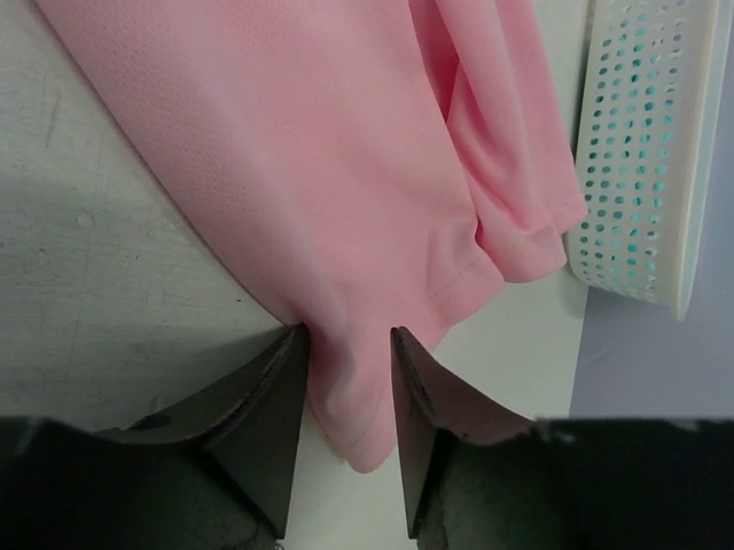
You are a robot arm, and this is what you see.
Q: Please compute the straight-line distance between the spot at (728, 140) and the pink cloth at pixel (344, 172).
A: 53.1 centimeters.
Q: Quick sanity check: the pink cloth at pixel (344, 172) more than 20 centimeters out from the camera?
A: No.
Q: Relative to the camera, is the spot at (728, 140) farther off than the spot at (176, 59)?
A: Yes.
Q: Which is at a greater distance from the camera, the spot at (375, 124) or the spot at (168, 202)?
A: The spot at (375, 124).
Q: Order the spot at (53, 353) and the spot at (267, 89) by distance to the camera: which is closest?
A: The spot at (53, 353).
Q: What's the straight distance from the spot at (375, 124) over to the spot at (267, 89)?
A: 4.2 centimeters.
